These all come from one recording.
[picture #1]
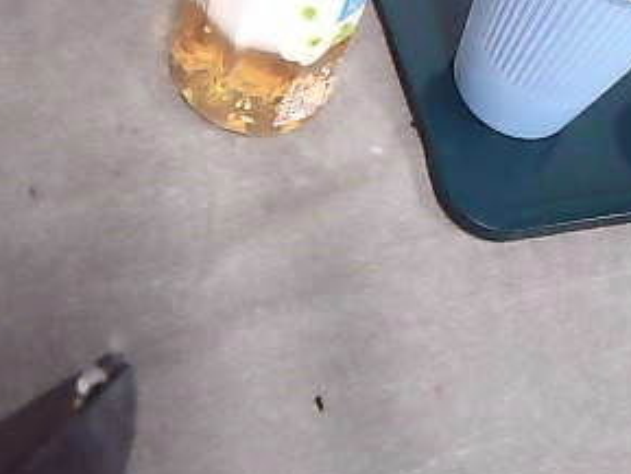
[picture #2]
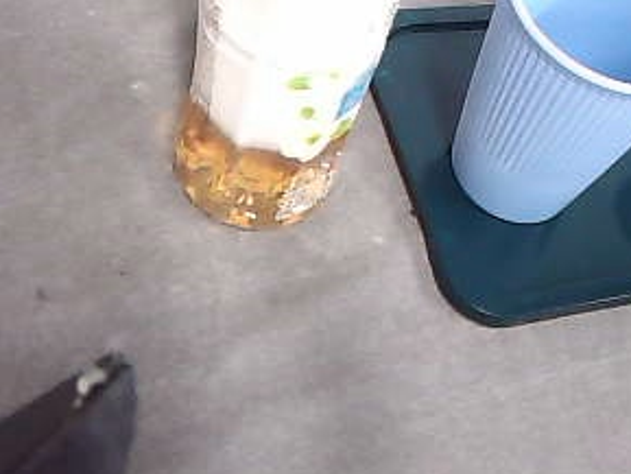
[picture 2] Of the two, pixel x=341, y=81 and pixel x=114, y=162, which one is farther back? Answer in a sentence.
I'd go with pixel x=114, y=162.
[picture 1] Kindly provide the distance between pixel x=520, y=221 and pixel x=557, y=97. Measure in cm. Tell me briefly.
Around 5.1 centimeters, point to point.
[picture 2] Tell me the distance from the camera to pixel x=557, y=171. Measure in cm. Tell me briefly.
37.0 centimeters.
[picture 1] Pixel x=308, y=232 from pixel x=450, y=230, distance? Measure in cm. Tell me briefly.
About 5.6 centimeters, straight-line.
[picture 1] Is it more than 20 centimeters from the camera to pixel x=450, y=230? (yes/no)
yes
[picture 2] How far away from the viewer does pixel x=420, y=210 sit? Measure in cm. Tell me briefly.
Roughly 40.6 centimeters from the viewpoint.
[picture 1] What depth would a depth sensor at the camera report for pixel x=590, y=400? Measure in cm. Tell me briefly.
About 36.4 centimeters.
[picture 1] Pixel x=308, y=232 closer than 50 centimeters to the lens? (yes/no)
yes
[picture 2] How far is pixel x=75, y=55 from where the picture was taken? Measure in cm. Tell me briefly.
Around 41.7 centimeters.
